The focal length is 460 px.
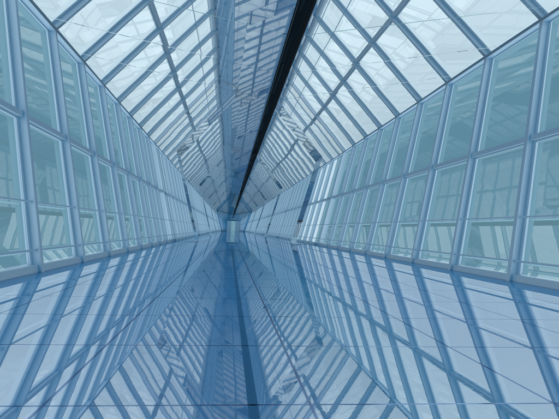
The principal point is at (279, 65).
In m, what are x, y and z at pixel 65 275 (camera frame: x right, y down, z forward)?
(-2.80, 2.76, 6.06)

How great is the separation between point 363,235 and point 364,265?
2120cm

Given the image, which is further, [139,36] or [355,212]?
[355,212]

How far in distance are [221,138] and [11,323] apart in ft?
46.4

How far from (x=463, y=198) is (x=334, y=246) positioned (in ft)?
34.9

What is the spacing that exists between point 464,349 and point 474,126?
7784 millimetres

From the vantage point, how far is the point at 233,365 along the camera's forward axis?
2302mm

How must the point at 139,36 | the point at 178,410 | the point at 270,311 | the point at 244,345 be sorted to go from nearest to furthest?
the point at 178,410 < the point at 244,345 < the point at 270,311 < the point at 139,36

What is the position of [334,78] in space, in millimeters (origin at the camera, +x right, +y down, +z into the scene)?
(1211, 290, 10104)

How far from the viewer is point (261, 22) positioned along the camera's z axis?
7.11m

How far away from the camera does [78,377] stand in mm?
2057

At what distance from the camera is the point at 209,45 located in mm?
8535

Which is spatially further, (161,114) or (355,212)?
(355,212)

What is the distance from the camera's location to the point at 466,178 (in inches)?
374

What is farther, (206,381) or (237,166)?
(237,166)

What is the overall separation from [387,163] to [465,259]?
19.2 meters

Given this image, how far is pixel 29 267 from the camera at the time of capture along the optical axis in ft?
20.2

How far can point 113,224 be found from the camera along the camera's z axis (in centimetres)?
2231

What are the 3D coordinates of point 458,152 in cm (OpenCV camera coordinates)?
(1324, 644, 3422)

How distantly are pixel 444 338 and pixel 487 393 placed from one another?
111 centimetres

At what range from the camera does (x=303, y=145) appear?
18929 mm

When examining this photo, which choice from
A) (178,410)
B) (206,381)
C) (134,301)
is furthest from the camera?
(134,301)

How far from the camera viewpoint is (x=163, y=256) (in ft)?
34.2
